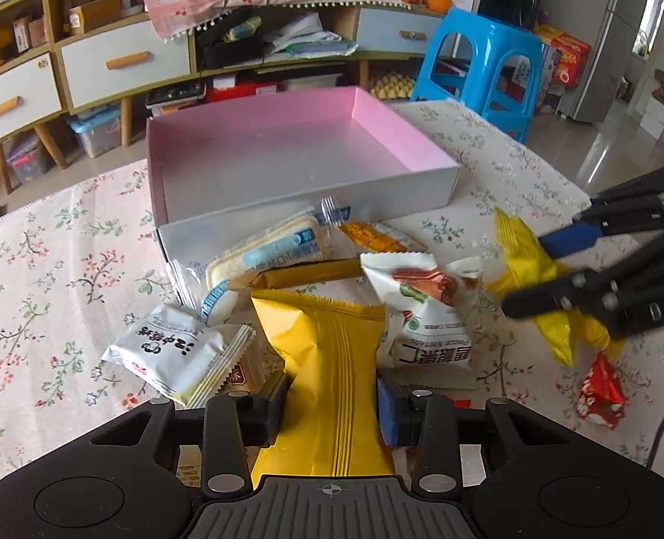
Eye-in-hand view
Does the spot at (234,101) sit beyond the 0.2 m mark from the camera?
Yes

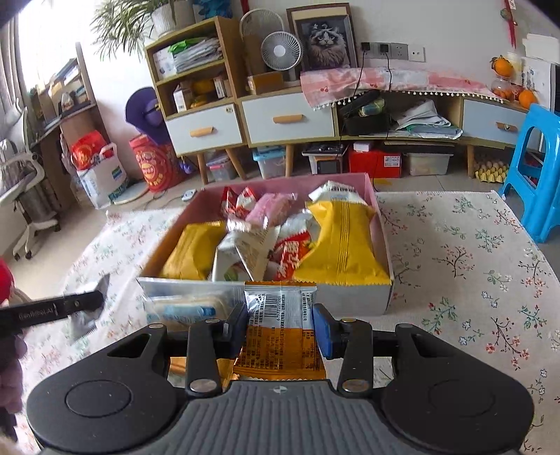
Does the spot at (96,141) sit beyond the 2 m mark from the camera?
No

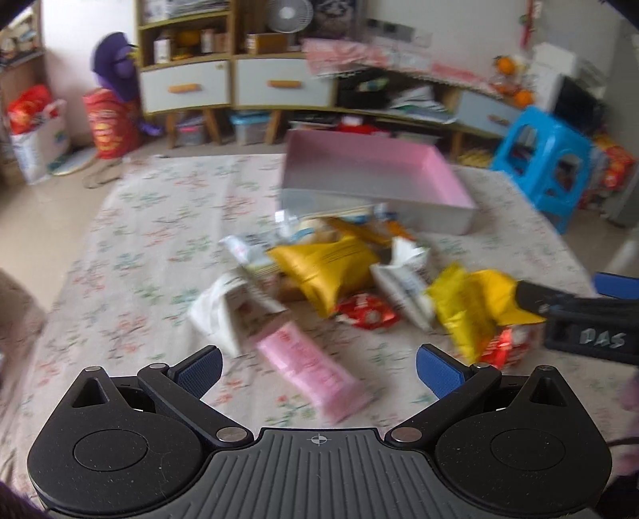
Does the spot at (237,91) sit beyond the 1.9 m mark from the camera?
No

